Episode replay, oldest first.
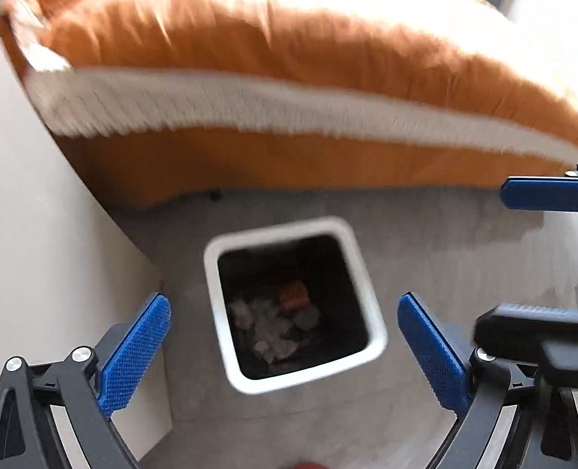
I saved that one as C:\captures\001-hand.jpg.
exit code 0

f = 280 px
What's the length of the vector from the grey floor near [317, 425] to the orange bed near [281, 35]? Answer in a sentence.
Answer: The vector from the grey floor near [317, 425] to the orange bed near [281, 35] has a length of 72.5 centimeters.
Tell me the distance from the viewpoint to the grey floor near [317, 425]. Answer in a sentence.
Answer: The range from the camera to the grey floor near [317, 425] is 52.8 centimeters.
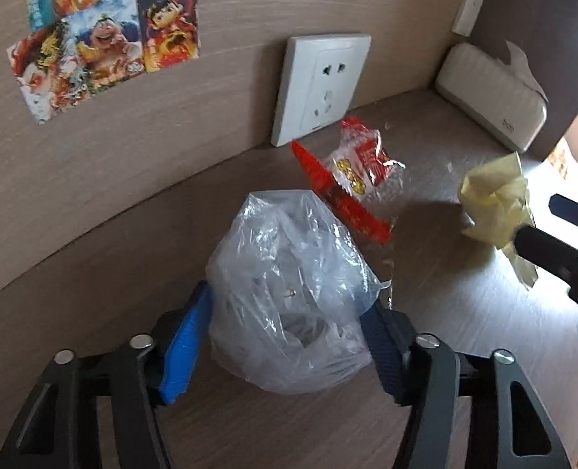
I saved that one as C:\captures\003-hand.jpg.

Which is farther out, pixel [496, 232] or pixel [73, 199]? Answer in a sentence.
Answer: For pixel [496, 232] versus pixel [73, 199], the deeper object is pixel [496, 232].
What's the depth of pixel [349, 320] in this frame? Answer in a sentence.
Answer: The z-distance from the camera to pixel [349, 320] is 9.9 centimeters.
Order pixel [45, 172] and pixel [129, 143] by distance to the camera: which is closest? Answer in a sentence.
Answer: Of pixel [45, 172] and pixel [129, 143], the one in front from the camera's view is pixel [45, 172].
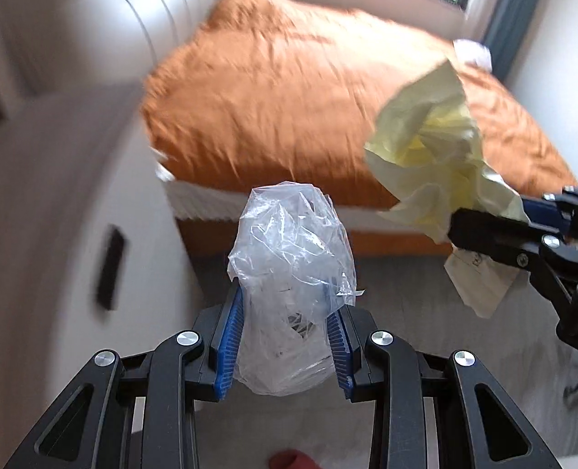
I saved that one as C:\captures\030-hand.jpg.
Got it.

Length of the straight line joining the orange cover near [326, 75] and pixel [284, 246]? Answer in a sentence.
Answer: The vector from the orange cover near [326, 75] to pixel [284, 246] has a length of 88.0 centimeters.
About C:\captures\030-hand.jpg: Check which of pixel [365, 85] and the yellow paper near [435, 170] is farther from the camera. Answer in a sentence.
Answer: Comparing pixel [365, 85] with the yellow paper near [435, 170], the object at greater depth is pixel [365, 85].
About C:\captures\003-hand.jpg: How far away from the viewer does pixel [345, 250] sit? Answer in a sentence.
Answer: Looking through the camera, pixel [345, 250] is about 10.7 centimeters away.
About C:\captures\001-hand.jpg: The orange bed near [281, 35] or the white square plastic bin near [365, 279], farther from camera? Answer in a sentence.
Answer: Checking the orange bed near [281, 35] against the white square plastic bin near [365, 279], the farther from the camera turns out to be the white square plastic bin.
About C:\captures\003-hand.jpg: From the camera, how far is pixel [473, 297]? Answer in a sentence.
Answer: The z-distance from the camera to pixel [473, 297] is 15.8 centimeters.
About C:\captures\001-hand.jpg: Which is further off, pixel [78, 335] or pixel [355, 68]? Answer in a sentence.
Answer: Between pixel [78, 335] and pixel [355, 68], the object deeper in the scene is pixel [355, 68].
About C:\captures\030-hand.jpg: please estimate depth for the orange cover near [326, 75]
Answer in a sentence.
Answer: Judging by eye, the orange cover near [326, 75] is 80.2 centimeters from the camera.
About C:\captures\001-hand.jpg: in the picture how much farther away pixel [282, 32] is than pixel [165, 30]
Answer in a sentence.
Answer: The extra depth of pixel [282, 32] over pixel [165, 30] is 3.7 centimeters.
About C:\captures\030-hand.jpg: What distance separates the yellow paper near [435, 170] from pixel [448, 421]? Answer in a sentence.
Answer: The distance of the yellow paper near [435, 170] from pixel [448, 421] is about 9.2 centimeters.
